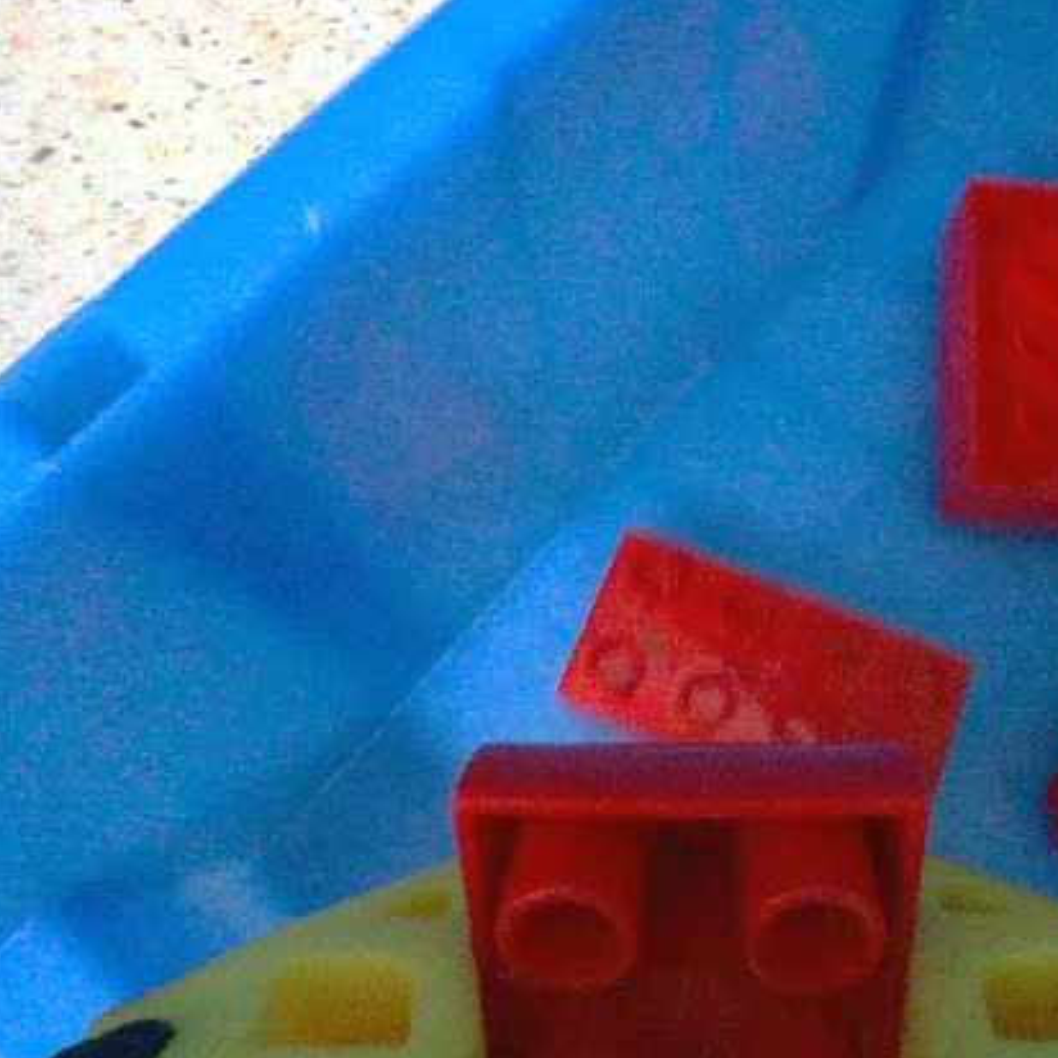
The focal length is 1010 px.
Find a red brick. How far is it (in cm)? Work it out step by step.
Location: (692, 941)
Opposite edges: (468, 943), (915, 943)
Size in the image = 915 - 468 = 447 px
Actual size ≈ 3.2 cm
Depth = focal length * actual size / size in the image = 1010 * 3.2 / 447 = 7.2 cm
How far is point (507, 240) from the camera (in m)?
0.118
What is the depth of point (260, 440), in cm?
10.3
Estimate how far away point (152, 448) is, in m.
0.090
